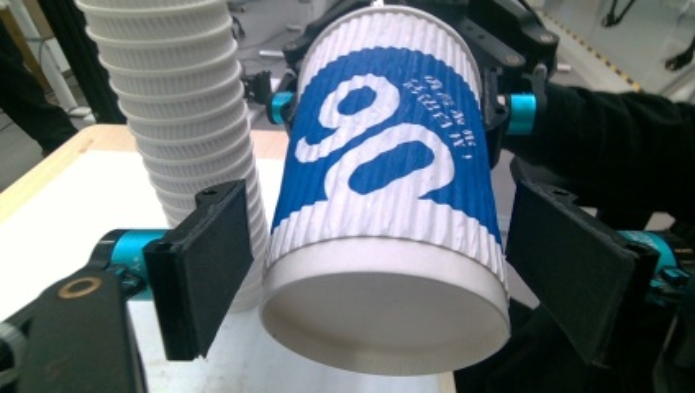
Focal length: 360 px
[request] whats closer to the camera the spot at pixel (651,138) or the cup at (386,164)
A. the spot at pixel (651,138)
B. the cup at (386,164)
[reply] B.
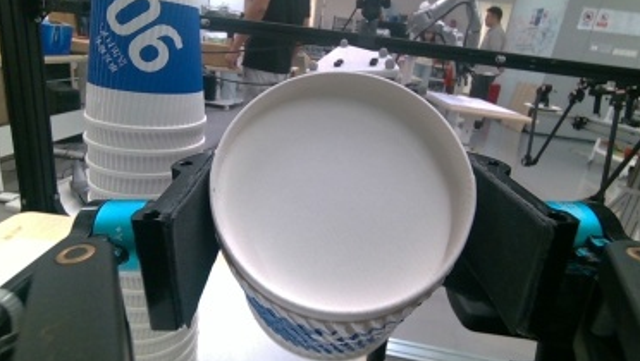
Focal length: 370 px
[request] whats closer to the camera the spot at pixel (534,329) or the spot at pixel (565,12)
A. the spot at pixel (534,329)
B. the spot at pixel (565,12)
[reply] A.
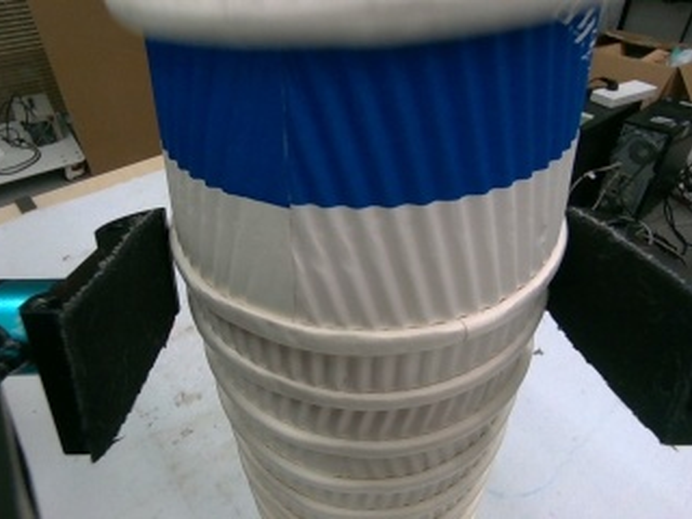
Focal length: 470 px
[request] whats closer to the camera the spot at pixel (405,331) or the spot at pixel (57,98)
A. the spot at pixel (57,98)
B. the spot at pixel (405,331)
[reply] B.
